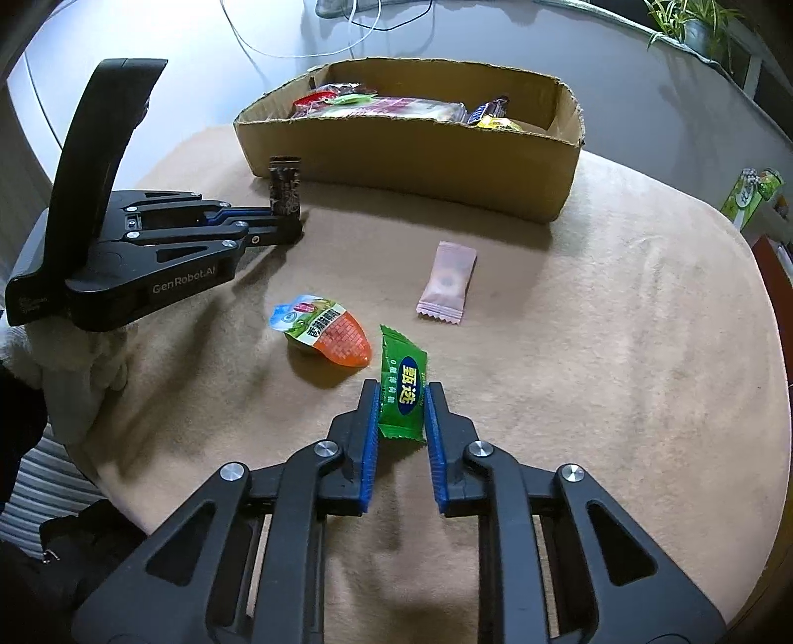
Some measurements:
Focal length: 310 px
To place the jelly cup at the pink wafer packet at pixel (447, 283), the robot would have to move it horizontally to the right in the image.
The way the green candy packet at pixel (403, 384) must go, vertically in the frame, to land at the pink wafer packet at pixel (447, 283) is up.
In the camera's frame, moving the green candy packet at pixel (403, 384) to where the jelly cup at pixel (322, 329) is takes 0.034m left, 0.020m up and 0.013m forward.
